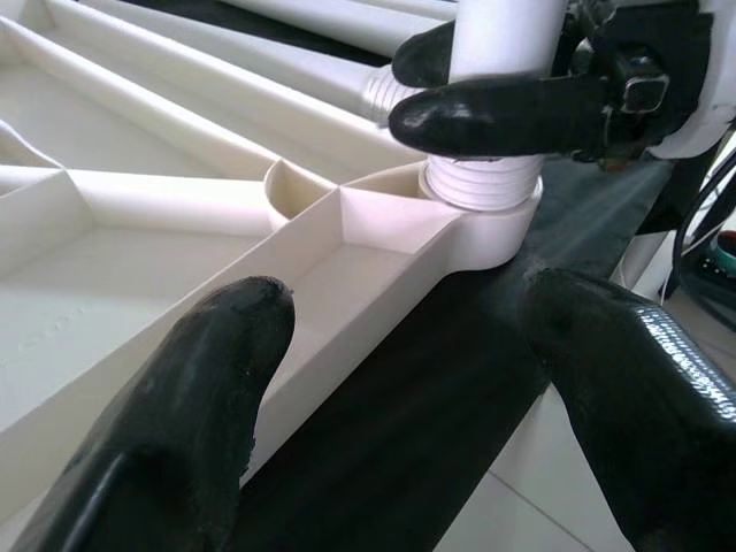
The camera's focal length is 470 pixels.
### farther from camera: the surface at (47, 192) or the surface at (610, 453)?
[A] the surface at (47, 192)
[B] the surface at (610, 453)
A

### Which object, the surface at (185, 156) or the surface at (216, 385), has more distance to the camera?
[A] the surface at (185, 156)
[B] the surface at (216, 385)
A

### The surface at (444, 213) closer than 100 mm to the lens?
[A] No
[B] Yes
A

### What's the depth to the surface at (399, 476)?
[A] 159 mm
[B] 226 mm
A

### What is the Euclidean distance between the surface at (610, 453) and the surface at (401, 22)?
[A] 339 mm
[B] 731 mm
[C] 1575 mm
A

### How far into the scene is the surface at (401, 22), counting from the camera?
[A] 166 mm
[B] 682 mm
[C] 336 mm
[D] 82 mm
C

